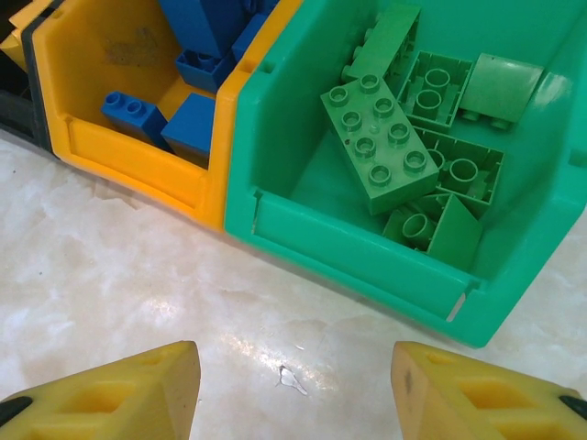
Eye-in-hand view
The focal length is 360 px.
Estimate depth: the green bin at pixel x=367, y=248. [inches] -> 5.7 in.
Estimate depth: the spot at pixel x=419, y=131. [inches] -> 7.2 in.
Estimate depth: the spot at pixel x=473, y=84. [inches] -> 7.6 in.
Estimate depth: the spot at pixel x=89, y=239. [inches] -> 8.6 in.
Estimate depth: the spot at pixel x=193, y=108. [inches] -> 7.9 in.
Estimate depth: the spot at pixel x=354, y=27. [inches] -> 7.7 in.
